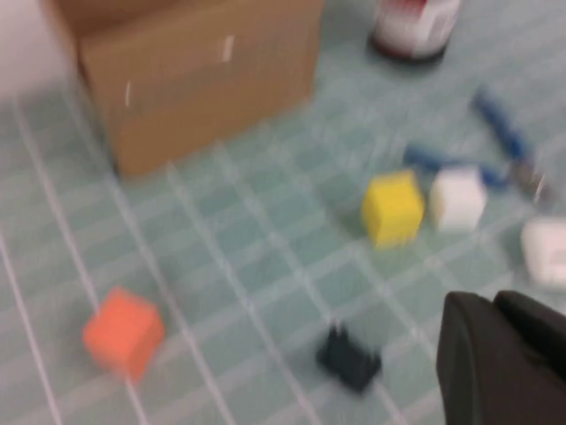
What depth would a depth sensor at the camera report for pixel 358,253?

About 42.0cm

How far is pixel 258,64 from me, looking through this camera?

About 44.6cm

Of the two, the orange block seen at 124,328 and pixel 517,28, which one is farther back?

Pixel 517,28

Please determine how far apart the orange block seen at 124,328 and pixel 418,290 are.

About 21.1cm

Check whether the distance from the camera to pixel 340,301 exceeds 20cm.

Yes

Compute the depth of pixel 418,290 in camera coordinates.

About 40.0cm

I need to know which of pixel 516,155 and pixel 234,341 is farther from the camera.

Pixel 516,155

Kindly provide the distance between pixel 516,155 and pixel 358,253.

About 17.4cm

